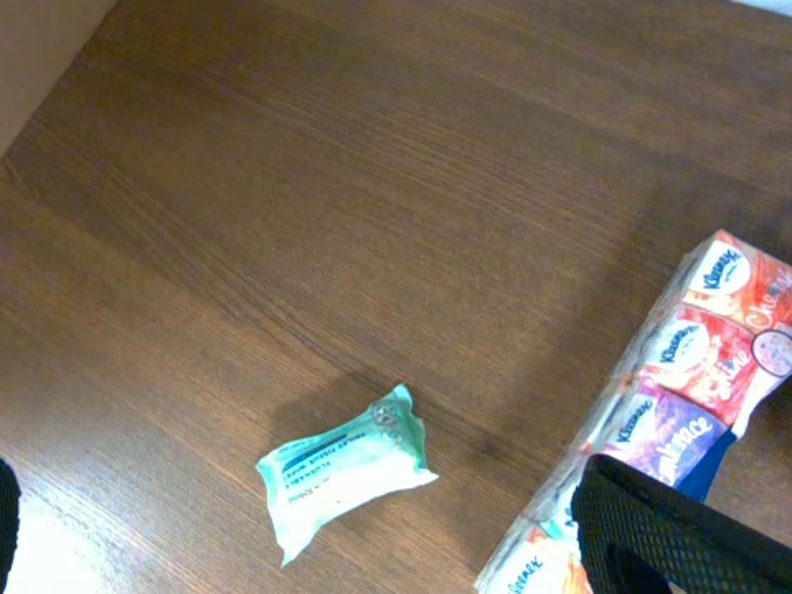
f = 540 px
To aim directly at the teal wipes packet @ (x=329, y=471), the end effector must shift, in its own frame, down.
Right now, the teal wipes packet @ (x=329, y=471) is 10.2 in from the gripper tips.
